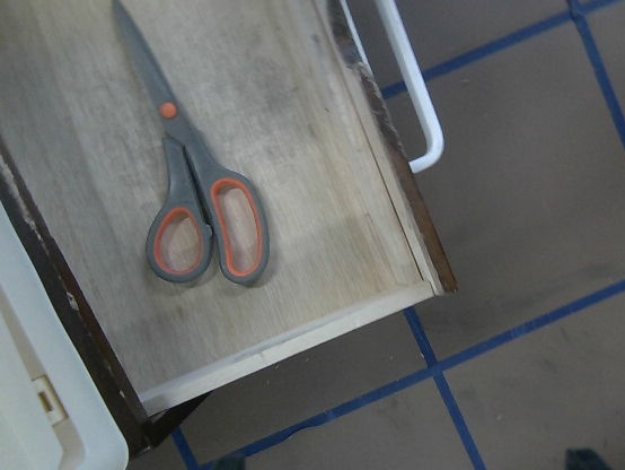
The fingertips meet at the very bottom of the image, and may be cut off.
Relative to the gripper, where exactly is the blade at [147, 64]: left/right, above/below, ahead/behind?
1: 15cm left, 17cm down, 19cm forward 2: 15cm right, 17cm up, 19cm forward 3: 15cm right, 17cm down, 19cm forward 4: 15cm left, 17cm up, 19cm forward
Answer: 4: 15cm left, 17cm up, 19cm forward
